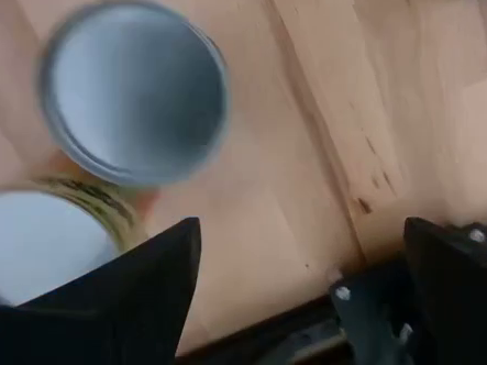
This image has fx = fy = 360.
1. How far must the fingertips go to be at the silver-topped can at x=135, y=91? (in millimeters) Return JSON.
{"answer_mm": 71}
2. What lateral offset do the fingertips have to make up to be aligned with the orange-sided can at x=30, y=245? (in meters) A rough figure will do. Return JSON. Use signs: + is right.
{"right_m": -0.10}
